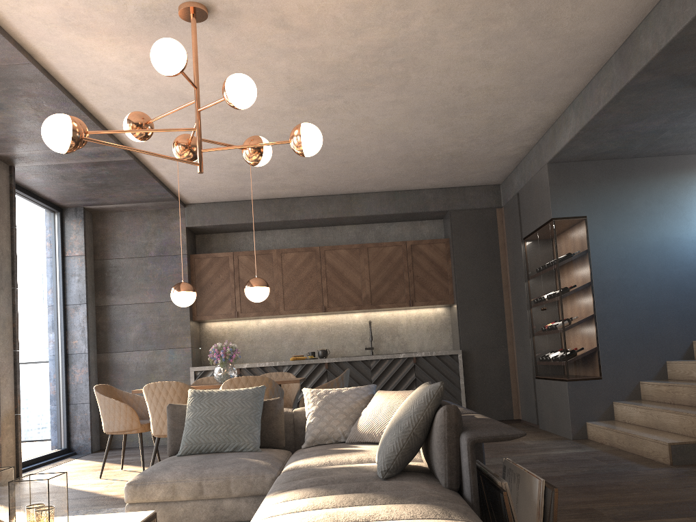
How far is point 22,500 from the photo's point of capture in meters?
2.14

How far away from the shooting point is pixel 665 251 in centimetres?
604

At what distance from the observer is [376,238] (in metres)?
8.31

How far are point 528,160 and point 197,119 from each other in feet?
14.0

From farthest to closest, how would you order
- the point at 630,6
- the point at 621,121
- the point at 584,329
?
the point at 584,329 → the point at 621,121 → the point at 630,6

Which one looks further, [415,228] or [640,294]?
[415,228]

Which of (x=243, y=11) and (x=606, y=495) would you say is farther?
(x=243, y=11)

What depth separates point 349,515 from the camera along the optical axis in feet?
6.45

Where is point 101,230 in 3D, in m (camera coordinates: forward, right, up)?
(7.82, -3.16, 0.39)

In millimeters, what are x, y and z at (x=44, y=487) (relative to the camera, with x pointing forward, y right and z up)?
(2151, -1114, -830)

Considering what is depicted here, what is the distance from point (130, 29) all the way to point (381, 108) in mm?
2182

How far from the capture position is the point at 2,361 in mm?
5473

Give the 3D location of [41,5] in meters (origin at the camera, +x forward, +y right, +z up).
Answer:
(3.62, -1.76, 1.47)

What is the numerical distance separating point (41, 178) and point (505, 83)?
15.5ft

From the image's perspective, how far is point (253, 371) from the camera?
7.45 meters

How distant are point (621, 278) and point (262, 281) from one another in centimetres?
353

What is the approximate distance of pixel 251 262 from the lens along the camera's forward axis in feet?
25.9

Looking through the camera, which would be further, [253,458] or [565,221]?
[565,221]

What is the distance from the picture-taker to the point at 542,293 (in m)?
6.49

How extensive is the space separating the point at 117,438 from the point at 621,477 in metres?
5.88

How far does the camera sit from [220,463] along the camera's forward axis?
10.9 feet

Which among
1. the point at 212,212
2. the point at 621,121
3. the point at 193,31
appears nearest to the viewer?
the point at 193,31

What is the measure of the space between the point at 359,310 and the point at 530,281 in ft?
7.19
